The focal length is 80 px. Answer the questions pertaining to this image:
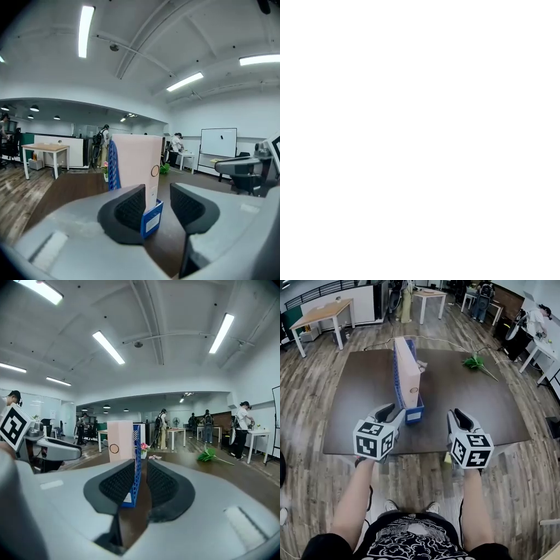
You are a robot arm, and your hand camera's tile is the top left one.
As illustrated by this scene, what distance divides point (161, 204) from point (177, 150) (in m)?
2.635

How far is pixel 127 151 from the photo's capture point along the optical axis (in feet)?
0.792

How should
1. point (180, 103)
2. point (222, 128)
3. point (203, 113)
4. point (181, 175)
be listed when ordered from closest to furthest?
point (181, 175) → point (222, 128) → point (203, 113) → point (180, 103)

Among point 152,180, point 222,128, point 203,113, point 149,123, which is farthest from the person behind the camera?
point 149,123

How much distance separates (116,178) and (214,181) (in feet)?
2.667

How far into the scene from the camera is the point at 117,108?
9.389 feet

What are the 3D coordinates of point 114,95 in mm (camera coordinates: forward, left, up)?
(2796, 948, 1568)

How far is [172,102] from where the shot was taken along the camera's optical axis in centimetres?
354.8

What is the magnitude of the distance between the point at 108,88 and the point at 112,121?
3.136 m

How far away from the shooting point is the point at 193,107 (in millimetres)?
2843

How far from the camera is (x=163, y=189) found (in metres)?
0.483

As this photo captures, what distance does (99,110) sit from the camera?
5433 mm

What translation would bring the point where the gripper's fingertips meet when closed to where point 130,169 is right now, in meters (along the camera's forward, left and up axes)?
(0.121, 0.055, -0.024)

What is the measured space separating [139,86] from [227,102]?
3375mm

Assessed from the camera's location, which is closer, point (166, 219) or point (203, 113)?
point (166, 219)

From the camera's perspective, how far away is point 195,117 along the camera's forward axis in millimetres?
2754

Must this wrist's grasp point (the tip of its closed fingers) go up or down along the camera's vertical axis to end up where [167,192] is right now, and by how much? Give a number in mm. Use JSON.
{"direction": "down", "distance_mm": 276}

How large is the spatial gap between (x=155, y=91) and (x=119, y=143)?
3700mm

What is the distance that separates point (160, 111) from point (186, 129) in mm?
1463

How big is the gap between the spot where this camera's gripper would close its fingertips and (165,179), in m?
0.630

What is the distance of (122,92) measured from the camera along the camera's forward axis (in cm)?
289.8

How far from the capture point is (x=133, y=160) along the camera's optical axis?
0.218m

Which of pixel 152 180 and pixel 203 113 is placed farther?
pixel 203 113

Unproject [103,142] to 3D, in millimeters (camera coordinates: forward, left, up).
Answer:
(2706, 1208, -76)

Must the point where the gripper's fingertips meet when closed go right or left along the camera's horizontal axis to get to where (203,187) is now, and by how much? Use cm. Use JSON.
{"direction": "right", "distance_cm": 43.9}

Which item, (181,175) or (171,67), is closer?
(181,175)

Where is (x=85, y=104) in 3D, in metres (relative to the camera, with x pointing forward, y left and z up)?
(2.549, 1.883, 1.206)
